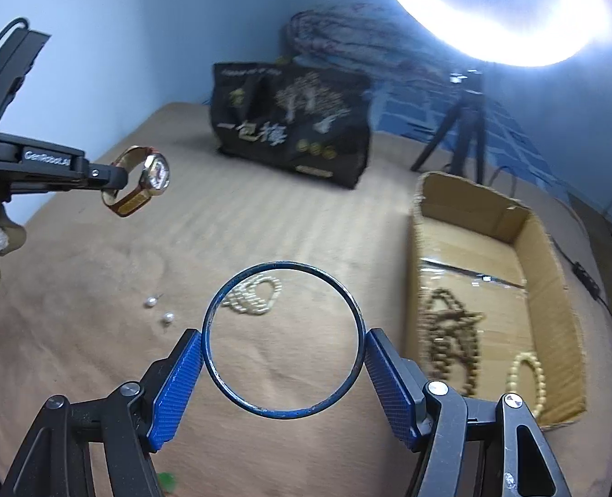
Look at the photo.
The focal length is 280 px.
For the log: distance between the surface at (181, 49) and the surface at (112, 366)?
about 69.6 centimetres
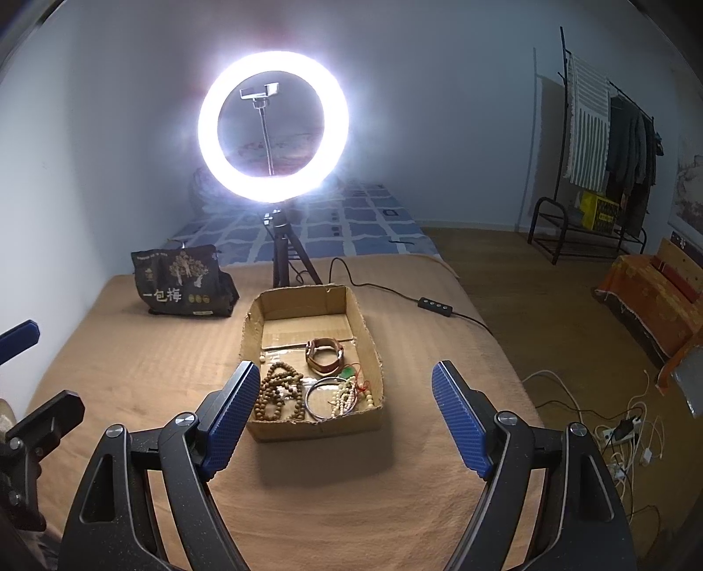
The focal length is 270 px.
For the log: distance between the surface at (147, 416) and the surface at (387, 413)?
about 36.0 centimetres
